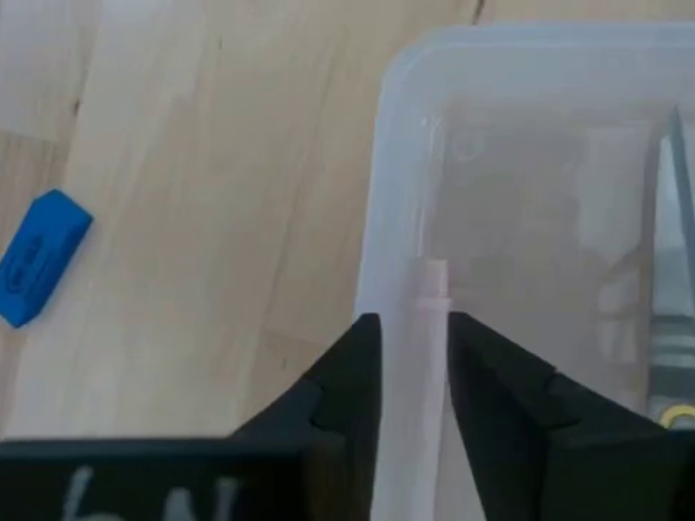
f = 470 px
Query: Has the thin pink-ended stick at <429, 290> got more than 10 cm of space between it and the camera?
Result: yes
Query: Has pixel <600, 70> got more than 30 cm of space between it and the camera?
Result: no
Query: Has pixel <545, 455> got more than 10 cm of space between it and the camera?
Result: no
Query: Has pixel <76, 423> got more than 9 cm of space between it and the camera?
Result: yes
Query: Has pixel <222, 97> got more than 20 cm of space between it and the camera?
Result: no
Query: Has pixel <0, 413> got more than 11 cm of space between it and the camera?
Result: yes
